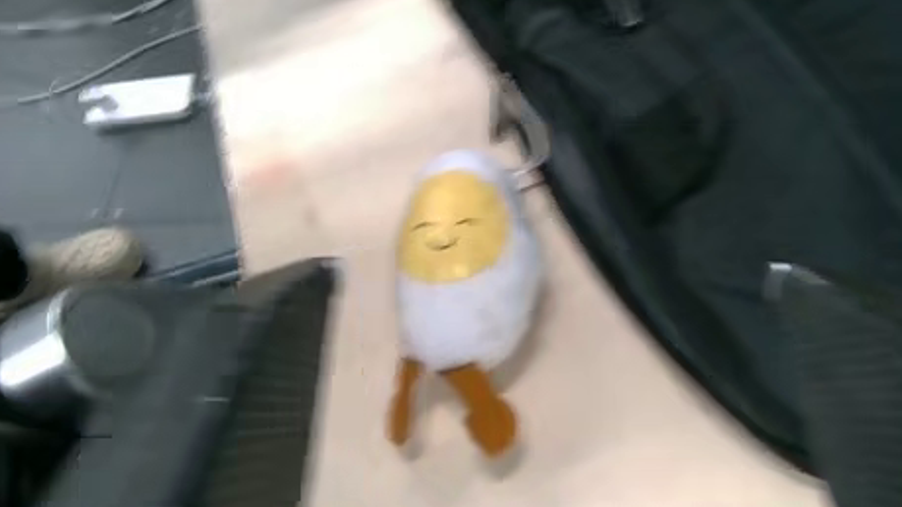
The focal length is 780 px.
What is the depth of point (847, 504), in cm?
8.3
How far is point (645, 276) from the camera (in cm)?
28.3
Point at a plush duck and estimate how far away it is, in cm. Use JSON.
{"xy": [470, 256], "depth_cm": 27.3}
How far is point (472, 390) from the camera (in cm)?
27.0
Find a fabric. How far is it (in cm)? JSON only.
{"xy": [863, 89], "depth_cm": 31.8}
